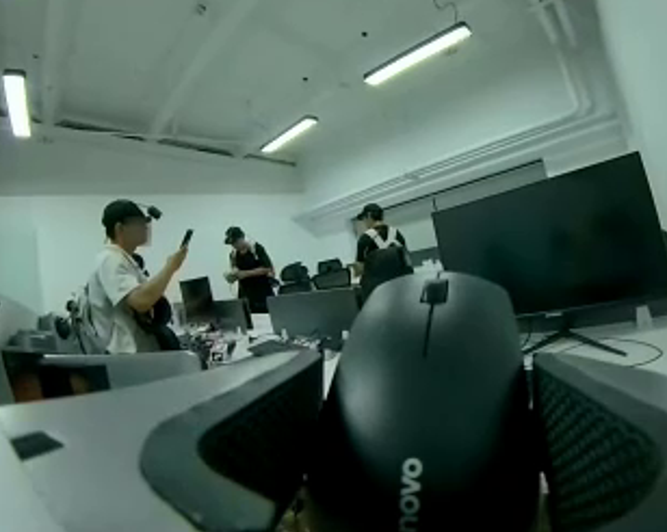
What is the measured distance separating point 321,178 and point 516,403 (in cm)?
527.6

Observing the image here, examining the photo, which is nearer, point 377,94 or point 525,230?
point 525,230

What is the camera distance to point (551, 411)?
8.3cm

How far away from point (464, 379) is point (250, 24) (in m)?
3.47

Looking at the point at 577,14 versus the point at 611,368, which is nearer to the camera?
the point at 611,368

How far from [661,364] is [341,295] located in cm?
120.5

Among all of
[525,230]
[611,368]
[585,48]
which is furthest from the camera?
[585,48]

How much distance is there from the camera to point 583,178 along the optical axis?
23.95 inches

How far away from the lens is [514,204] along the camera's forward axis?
75.1 cm

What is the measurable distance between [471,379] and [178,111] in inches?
189.09

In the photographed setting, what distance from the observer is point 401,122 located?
3.93 m

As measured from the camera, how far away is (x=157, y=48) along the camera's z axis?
2.73 metres

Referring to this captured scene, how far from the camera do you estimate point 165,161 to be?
442.7 centimetres

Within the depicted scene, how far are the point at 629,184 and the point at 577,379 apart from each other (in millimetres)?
781

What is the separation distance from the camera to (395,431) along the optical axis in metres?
0.09

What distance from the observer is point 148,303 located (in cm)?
146.8

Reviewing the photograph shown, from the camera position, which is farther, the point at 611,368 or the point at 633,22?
the point at 633,22

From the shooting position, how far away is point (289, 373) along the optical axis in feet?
0.34

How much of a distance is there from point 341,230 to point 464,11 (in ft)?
11.96

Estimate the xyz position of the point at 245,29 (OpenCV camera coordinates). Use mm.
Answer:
(-964, -2144, 2659)

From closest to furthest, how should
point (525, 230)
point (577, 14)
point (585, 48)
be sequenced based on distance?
point (525, 230) < point (577, 14) < point (585, 48)

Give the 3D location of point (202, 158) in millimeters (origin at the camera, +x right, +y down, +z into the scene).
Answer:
(-1987, -1482, 4749)

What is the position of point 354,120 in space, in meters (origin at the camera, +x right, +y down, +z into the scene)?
(0.227, -2.105, 4.494)
